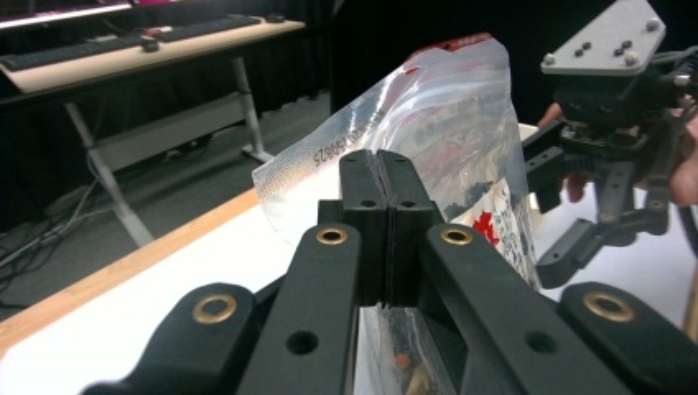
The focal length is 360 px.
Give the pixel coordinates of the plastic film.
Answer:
(435, 125)

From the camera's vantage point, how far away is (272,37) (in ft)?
4.599

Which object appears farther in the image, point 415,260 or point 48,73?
point 48,73

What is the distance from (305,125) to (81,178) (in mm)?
1303

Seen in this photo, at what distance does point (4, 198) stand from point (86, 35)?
83.1 centimetres

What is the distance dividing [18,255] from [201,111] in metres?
0.997

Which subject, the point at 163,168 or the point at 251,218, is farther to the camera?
the point at 163,168

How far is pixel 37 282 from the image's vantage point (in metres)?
1.389

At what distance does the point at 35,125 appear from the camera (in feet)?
5.276

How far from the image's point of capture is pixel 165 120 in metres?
1.693

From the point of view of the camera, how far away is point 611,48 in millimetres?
209

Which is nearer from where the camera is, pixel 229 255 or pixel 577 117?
pixel 577 117

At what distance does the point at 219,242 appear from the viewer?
0.494 metres

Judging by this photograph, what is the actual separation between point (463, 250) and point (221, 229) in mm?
490

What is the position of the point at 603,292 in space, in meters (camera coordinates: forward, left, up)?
(0.063, -0.045, -0.017)

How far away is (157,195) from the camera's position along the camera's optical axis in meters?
1.856

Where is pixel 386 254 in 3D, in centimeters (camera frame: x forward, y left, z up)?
(9.0, -0.9, -1.4)

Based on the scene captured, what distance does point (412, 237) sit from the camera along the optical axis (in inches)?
3.44
